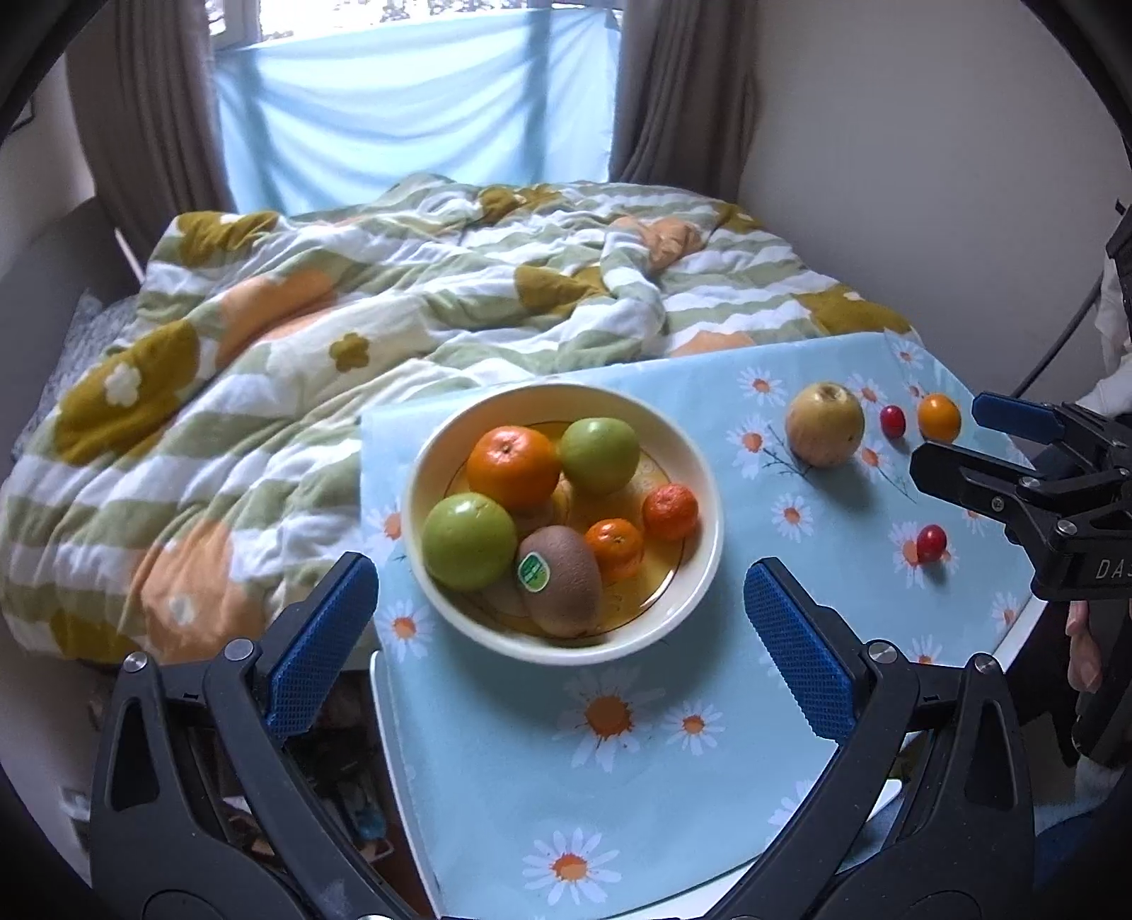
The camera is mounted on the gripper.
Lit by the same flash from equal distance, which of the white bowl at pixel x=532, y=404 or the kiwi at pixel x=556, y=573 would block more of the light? the white bowl
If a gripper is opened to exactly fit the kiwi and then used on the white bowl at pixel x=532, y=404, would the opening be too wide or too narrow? too narrow
